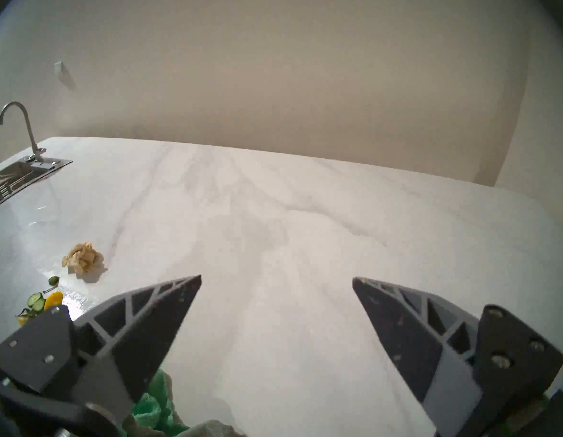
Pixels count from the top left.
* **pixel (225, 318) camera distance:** 29.4 centimetres
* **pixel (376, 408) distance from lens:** 20.7 centimetres
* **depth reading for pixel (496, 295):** 31.5 centimetres
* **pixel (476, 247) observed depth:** 41.0 centimetres
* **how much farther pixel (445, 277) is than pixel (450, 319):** 28.5 centimetres
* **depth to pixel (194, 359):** 24.9 centimetres
